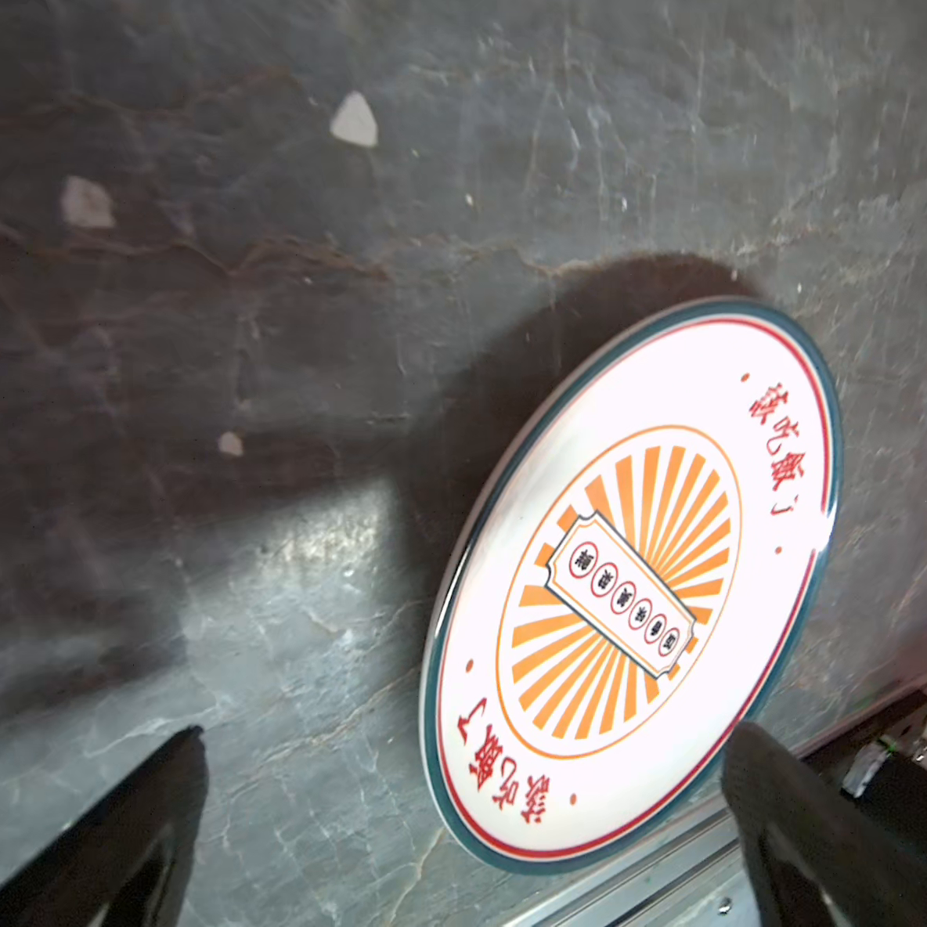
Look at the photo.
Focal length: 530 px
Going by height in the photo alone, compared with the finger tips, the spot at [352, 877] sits lower.
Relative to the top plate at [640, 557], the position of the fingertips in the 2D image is lower.
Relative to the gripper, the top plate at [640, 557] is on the right.
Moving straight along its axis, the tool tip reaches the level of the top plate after 3.1 in.
